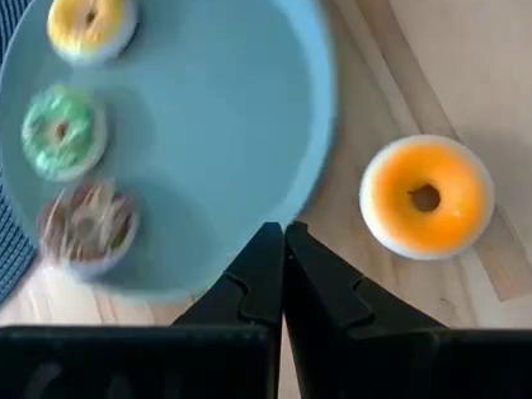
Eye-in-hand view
Which side of the yellow donut at 425,165, left or right in the camera view, faces away from the green donut at 64,123?
A) right
B) left
A
Which way should the yellow donut at 425,165 slide to reach the farther side edge of the photo, right or left?
A) right
B) left
B
If the image is split into two equal columns numbered 0 and 1 from the left, which holds the green donut at 64,123, column 1 or column 0?
A) column 0
B) column 1
A
